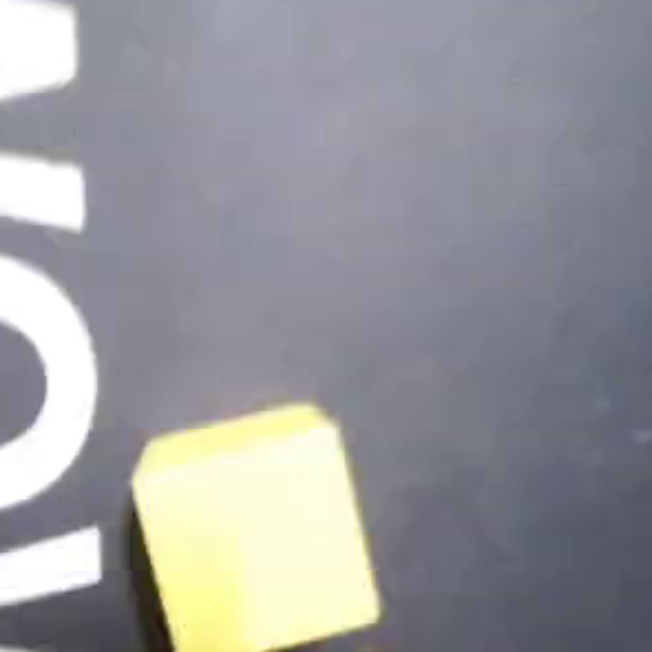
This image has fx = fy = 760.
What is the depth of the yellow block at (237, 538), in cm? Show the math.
Physical span ≈ 2.9 cm
Endpoints: (151, 560), (357, 510)
Span in pixels = √((357 - 151)² + (560 - 510)²) = 212 px
Distance from the camera = focal length × physical span / span in pixels = 760 × 2.9 / 212 = 10.4 cm
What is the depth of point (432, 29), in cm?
12.2
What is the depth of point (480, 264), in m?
0.125
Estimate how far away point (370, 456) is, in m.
0.127
